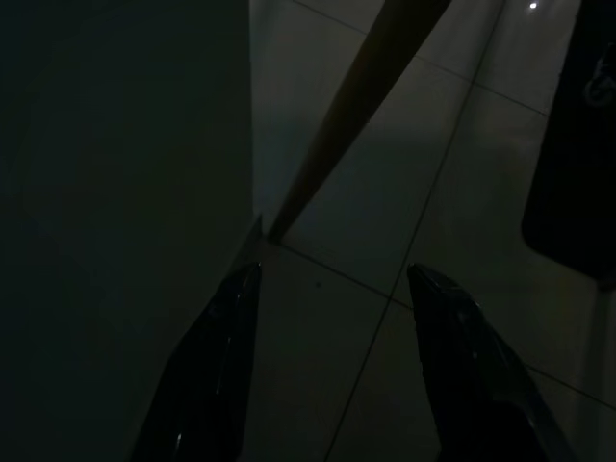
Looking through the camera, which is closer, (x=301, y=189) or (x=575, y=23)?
(x=301, y=189)

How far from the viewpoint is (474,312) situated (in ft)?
0.267

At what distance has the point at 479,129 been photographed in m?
0.870

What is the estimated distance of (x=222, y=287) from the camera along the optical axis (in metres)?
0.094

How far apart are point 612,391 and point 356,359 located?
48.4 centimetres

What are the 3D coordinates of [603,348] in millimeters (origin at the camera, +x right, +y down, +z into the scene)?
(571, 228, 734)

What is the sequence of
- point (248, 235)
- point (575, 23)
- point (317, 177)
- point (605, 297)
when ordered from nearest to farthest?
point (317, 177) → point (248, 235) → point (605, 297) → point (575, 23)

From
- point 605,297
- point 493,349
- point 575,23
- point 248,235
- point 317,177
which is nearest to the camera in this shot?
point 493,349

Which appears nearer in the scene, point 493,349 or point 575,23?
point 493,349

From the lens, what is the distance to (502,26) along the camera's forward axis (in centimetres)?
98.6

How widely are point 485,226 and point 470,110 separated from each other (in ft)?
0.938

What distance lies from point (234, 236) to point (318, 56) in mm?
539

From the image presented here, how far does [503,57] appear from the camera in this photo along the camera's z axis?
950 millimetres

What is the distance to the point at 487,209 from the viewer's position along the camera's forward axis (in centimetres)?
80.6

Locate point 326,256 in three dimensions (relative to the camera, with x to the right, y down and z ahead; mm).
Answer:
(36, 48, 731)

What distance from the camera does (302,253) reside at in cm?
72.6

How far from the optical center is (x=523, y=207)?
81.5 cm

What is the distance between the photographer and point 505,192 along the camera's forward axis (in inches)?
32.41

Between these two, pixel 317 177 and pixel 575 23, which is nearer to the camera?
pixel 317 177

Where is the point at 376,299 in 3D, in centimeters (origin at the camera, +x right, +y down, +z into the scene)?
(12.8, 12.7, 71.3)

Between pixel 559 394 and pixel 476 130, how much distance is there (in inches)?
22.02

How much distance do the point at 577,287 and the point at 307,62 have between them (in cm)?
75.0

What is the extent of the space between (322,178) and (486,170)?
0.492 metres
